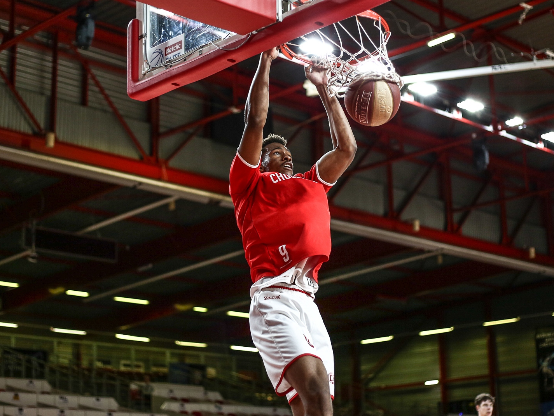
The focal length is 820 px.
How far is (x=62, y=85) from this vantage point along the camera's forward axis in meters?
16.2

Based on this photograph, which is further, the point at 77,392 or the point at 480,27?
the point at 77,392

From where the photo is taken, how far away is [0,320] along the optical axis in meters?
30.1

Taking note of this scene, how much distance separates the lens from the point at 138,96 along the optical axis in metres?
5.77

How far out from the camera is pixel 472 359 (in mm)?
31312

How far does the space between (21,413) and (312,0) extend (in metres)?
17.0

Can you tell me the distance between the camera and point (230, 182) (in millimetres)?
4712

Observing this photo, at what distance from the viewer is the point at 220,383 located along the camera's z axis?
106ft

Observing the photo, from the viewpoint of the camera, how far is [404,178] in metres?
22.1

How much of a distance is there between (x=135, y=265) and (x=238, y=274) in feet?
16.7

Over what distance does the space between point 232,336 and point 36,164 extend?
19484 millimetres

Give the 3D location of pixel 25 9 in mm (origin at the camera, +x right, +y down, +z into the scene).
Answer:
(-4857, -3836, 15758)

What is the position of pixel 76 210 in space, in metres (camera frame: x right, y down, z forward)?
(-5.17, 0.07, 21.08)

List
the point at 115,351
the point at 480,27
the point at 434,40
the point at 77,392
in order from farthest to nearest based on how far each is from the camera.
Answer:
the point at 115,351 → the point at 77,392 → the point at 480,27 → the point at 434,40

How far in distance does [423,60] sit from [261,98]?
1288 centimetres

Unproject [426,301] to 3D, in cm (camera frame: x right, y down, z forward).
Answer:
(591, 371, 3259)

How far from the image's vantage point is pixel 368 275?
28694 mm

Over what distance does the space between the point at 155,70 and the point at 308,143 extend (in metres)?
14.5

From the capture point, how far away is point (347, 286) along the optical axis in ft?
98.4

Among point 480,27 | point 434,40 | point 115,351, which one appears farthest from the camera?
point 115,351

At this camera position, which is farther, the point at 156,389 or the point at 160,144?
the point at 156,389

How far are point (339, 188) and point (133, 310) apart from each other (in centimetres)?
1340

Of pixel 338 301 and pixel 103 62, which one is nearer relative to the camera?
pixel 103 62
